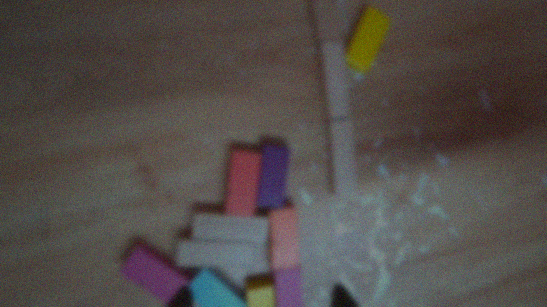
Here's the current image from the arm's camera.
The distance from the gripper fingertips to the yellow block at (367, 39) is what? 26 centimeters
